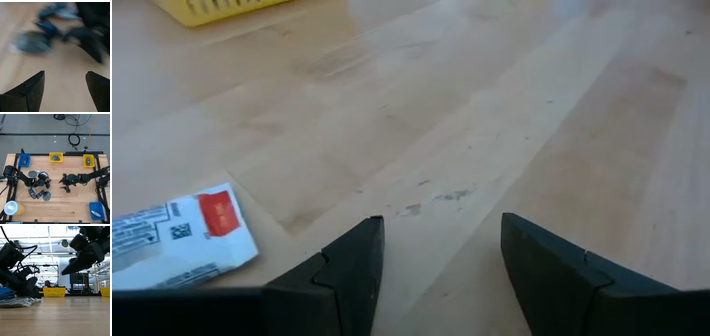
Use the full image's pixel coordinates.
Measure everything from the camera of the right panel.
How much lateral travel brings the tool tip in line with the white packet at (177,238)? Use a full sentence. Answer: The sideways correction needed to align the end effector with the white packet at (177,238) is 9.1 centimeters to the left.
